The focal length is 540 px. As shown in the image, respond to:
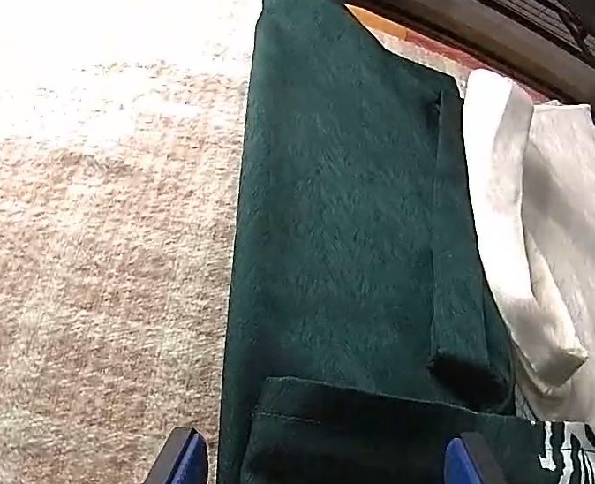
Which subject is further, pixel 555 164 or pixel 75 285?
pixel 555 164

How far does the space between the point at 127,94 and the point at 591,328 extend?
0.264 m

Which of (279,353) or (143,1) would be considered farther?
(143,1)

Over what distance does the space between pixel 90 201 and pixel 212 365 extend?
0.269 ft

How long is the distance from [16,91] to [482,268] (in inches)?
9.01

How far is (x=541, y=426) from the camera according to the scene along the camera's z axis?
18.1cm

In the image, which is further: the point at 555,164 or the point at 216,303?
the point at 555,164

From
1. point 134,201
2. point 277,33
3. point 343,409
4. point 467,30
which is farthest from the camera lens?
point 467,30

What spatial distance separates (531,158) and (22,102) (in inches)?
10.99

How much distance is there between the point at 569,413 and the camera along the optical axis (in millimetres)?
206

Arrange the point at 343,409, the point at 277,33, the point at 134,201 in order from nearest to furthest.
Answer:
the point at 343,409
the point at 134,201
the point at 277,33

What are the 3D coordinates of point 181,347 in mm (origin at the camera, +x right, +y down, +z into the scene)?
(-37, 33, 170)

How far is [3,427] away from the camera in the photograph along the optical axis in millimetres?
129

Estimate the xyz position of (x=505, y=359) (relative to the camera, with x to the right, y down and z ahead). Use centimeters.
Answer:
(8.1, 4.4, 19.8)

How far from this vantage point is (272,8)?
11.88 inches

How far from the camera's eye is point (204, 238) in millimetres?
206

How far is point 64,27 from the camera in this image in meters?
0.273

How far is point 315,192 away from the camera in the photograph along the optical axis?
223mm

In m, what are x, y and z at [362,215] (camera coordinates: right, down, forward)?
(0.027, -0.011, 0.224)

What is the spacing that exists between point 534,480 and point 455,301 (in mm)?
76

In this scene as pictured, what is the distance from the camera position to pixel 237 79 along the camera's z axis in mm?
278

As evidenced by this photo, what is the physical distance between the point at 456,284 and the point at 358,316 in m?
0.047

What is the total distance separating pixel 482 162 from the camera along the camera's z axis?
248 mm
